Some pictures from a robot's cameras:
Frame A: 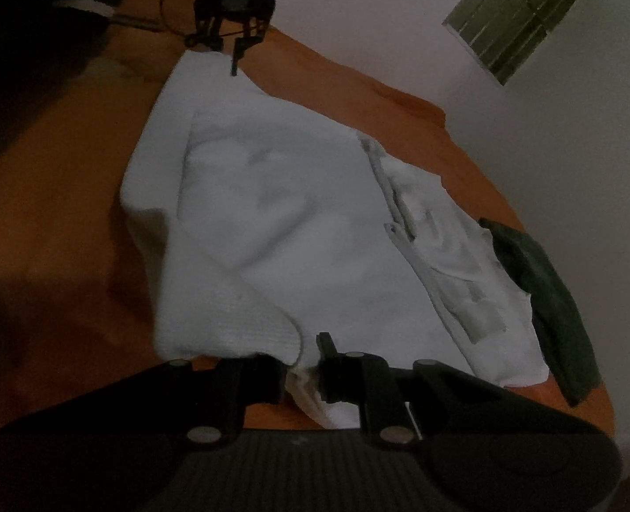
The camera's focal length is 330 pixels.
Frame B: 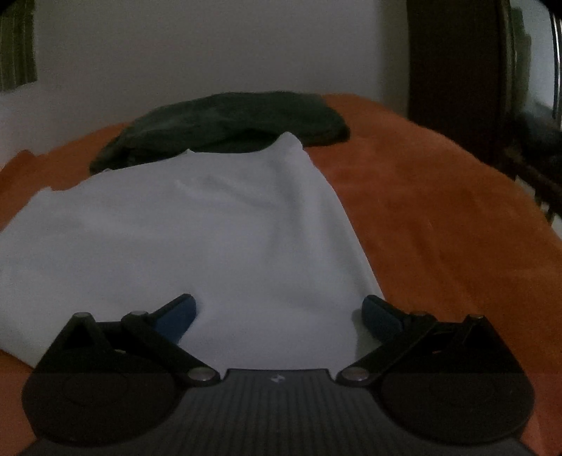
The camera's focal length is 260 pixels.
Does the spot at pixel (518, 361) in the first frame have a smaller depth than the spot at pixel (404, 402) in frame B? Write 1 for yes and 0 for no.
0
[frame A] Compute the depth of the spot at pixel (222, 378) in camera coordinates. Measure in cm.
8.3 cm
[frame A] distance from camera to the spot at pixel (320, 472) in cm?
4.6 cm
